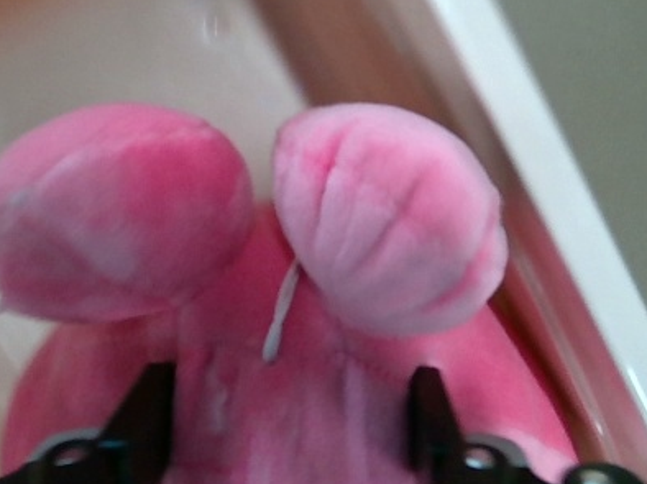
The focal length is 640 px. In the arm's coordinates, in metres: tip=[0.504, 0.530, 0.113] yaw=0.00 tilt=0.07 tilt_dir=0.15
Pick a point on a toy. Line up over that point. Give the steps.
Toy: at (296, 312)
Going straight down, the gripper lands at: (297, 399)
Offset right in the picture ≈ 0.000 m
Offset up in the picture ≈ 0.023 m
Picture right, in the arm's axes = (cos(yaw), sin(yaw)) = (cos(0.00), sin(0.00)) = (1.000, 0.000)
Picture up, in the arm's axes = (-sin(yaw), cos(yaw)) = (0.000, 1.000)
Move = offset right × picture right + offset up × picture up = 0.000 × (1.000, 0.000) + 0.023 × (0.000, 1.000) = (0.000, 0.023) m
New position = tip + move = (0.504, 0.530) + (0.000, 0.023) = (0.504, 0.553) m
Length of the move = √(0.000² + 0.023²) = 0.023 m
Lined up already (within 0.02 m)? 0.023 ≥ 0.02, so no
